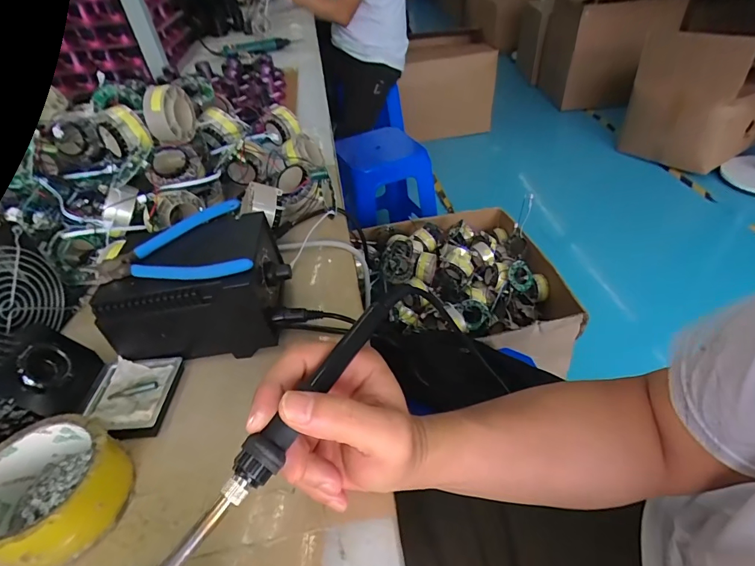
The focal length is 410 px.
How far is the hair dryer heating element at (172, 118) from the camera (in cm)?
51.5
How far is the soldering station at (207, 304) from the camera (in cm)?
38.8
